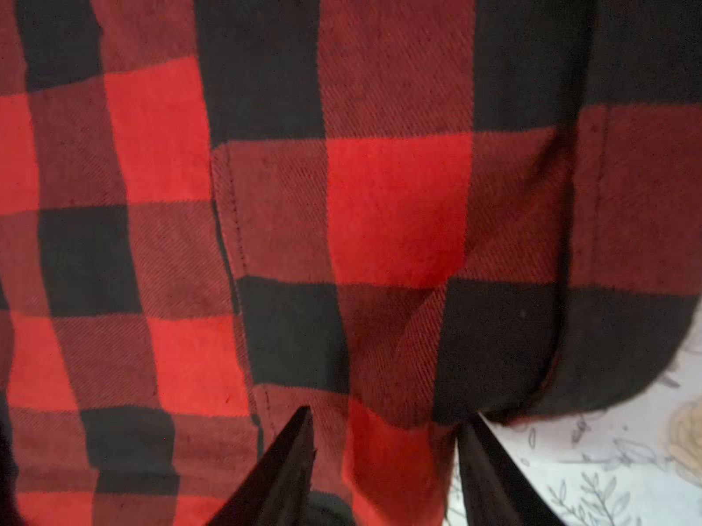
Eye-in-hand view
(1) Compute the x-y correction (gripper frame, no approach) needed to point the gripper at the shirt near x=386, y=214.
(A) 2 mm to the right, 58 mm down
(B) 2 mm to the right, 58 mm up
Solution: B
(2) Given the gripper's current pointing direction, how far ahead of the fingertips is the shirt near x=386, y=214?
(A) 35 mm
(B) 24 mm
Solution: B
